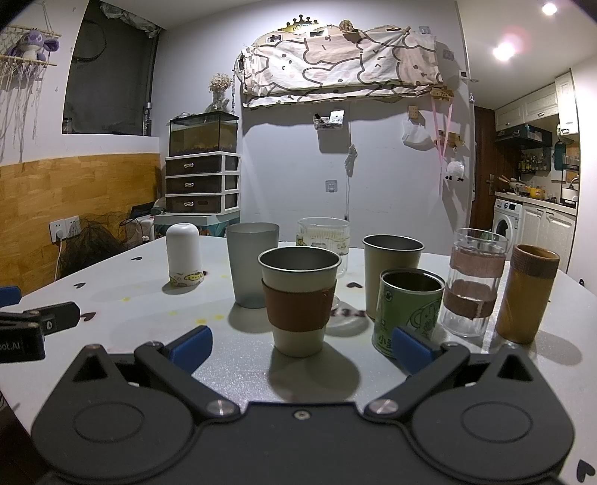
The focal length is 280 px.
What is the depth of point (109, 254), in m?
0.883
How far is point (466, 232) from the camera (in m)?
0.331
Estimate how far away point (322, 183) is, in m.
1.285
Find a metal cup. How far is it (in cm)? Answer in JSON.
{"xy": [409, 300], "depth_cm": 25.9}
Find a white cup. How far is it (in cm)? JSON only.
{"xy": [299, 275], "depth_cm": 24.6}
